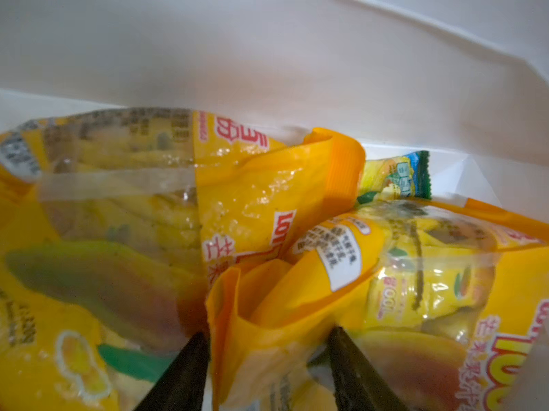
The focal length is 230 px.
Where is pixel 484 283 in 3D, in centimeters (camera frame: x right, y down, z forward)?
(10.0, 3.5, 11.0)

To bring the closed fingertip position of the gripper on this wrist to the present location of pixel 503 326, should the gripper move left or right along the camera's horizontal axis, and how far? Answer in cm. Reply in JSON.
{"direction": "right", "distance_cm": 11.4}

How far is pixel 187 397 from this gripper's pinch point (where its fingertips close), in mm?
37

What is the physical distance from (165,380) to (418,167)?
0.500ft

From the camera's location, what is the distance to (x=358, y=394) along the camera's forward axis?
6.7 centimetres

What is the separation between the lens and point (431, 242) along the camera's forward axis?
4.36 inches

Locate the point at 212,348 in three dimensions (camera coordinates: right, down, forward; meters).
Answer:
(-0.022, 0.046, 0.079)

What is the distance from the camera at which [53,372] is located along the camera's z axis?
0.292ft

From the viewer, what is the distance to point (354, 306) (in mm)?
95

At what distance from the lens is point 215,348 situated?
79 mm

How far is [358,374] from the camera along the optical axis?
0.223 ft

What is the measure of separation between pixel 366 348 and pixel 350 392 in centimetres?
3.7

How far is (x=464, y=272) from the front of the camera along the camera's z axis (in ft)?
0.356

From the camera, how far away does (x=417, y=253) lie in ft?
0.349

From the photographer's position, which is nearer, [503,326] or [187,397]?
[187,397]

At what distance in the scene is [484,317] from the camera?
0.368 feet

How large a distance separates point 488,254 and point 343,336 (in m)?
0.084

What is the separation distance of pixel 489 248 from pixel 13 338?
0.678 feet

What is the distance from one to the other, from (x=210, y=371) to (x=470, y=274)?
0.121 meters

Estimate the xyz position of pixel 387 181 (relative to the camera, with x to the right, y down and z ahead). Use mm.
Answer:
(65, -13, 133)
